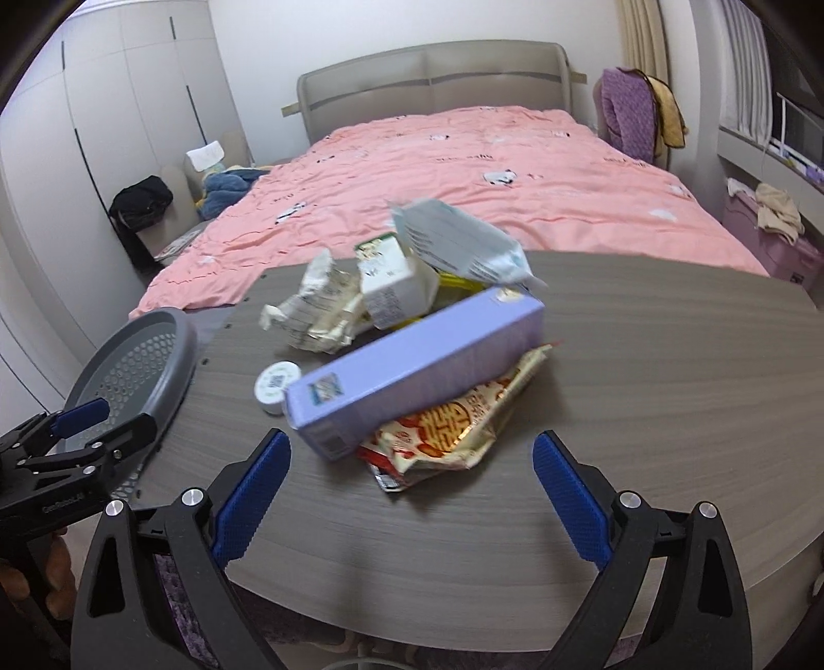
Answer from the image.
Query: width of the lilac box? Give it in m.
Result: 0.047 metres
Query: What's the distance from my viewpoint to the table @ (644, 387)? Give it in m.
Result: 0.165 metres
